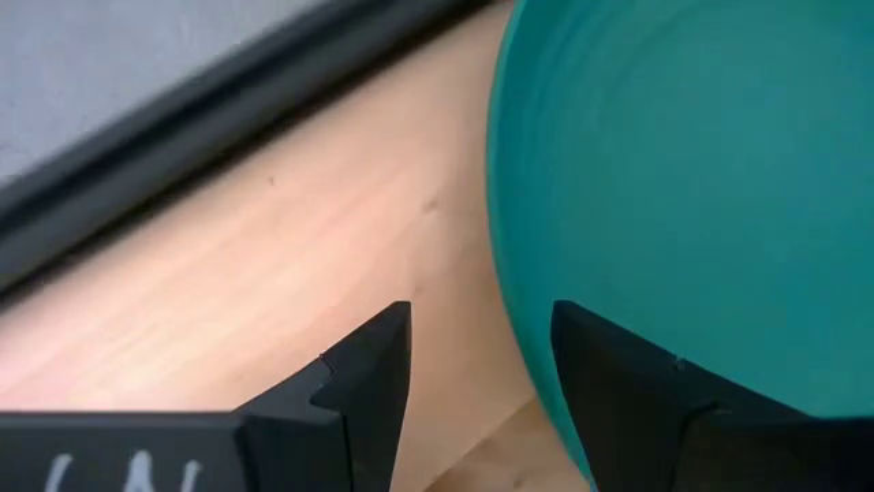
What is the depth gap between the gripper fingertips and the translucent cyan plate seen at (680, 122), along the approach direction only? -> Along the gripper's pointing direction, the translucent cyan plate seen at (680, 122) lies ahead of the fingertips by 0.049 m.
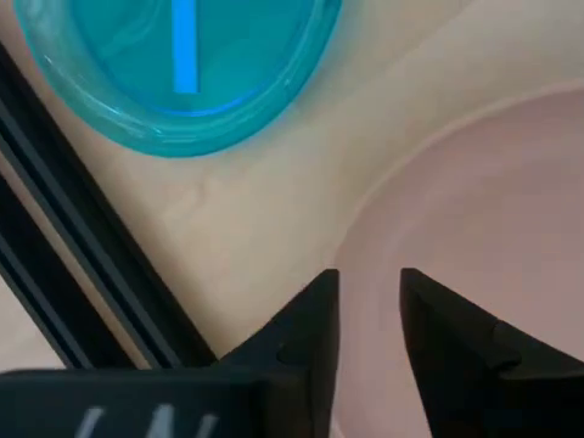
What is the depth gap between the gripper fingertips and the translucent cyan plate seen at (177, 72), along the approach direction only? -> Along the gripper's pointing direction, the translucent cyan plate seen at (177, 72) lies ahead of the fingertips by 0.085 m.
